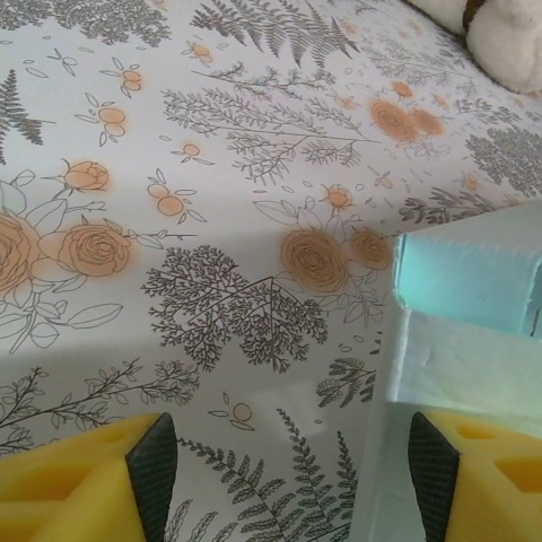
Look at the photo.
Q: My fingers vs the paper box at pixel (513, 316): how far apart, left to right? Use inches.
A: Right 2.1in
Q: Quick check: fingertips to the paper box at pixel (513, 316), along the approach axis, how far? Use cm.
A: About 2.2cm
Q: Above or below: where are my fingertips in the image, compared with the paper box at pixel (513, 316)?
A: Below
